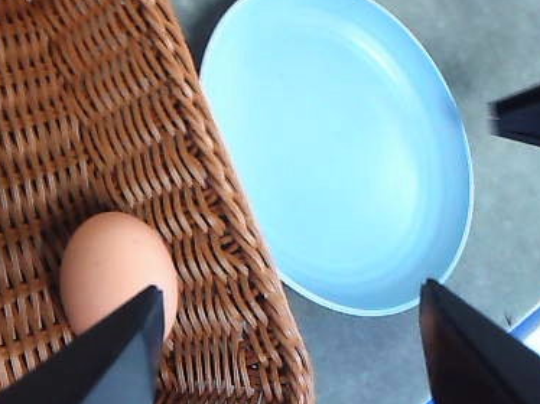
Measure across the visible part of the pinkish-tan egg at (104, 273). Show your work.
True span: about 4.5 cm
Opposite edges: (61, 272), (178, 275)
Apparent span = sqrt((178 - 61)^2 + (275 - 272)^2) = 117 px
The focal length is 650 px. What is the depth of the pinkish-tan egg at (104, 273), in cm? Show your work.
Distance from the camera = focal length * true span / apparent span = 650 * 4.5 / 117 = 25.0 cm
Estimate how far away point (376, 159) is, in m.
0.420
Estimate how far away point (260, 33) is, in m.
0.393
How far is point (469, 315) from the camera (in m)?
0.109
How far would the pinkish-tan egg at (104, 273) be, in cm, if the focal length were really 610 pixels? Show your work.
Distance from the camera = focal length * true span / apparent span = 610 * 4.5 / 117 = 23.5 cm
